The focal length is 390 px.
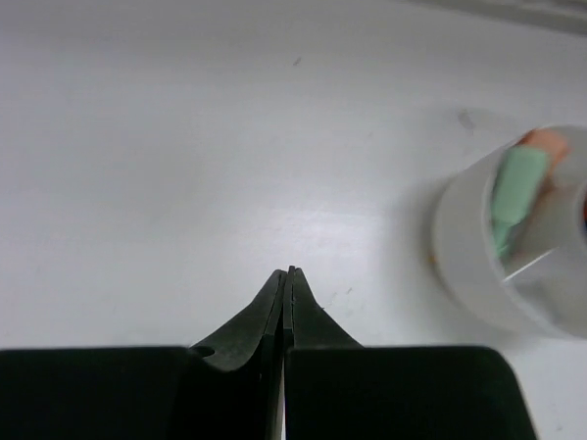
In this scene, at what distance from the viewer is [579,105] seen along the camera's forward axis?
0.40 m

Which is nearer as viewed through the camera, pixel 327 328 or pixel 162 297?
pixel 327 328

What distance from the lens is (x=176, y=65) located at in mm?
337

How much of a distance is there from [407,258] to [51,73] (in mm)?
333

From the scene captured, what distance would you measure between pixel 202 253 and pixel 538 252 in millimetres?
239

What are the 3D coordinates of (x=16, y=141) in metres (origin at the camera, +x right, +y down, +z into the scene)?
(-0.215, -0.061, 0.303)

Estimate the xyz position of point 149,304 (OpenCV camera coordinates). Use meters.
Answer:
(-0.109, 0.064, 0.294)

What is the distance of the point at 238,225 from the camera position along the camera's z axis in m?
0.32

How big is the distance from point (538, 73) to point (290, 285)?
413 mm

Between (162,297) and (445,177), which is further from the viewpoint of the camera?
(445,177)

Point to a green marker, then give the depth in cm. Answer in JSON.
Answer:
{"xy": [516, 190], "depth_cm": 24.6}

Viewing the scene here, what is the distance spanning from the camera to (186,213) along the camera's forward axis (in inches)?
12.28

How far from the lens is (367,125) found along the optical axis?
35.2 cm

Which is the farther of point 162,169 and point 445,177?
point 445,177

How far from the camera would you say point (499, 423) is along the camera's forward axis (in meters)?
0.03

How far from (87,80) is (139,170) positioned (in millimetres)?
88

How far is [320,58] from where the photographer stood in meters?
0.36

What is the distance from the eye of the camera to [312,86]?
0.35 metres
